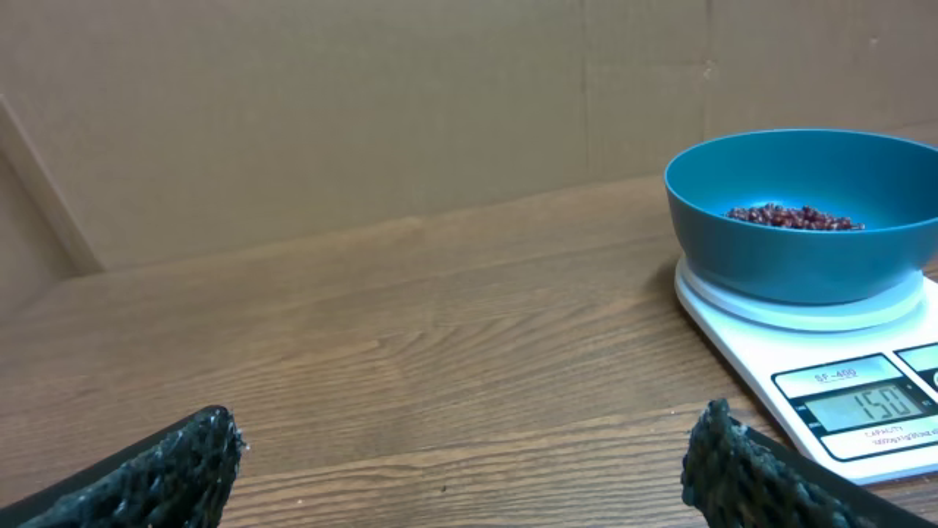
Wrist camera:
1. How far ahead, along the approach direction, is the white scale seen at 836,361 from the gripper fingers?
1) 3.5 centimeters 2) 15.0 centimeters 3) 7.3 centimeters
2
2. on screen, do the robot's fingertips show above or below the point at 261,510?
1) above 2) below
1
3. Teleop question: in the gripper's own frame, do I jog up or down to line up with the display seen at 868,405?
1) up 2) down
2
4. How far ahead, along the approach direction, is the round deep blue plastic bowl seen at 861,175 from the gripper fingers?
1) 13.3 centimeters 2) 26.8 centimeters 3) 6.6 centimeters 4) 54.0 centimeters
2
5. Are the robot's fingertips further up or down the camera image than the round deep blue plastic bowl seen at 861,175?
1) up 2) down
2
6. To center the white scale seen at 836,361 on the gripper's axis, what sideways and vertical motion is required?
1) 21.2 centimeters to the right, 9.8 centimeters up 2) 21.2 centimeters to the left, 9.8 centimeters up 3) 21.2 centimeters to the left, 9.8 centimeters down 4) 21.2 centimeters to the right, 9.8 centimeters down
4
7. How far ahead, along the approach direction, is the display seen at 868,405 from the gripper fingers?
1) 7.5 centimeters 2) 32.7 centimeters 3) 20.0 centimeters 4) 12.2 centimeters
4
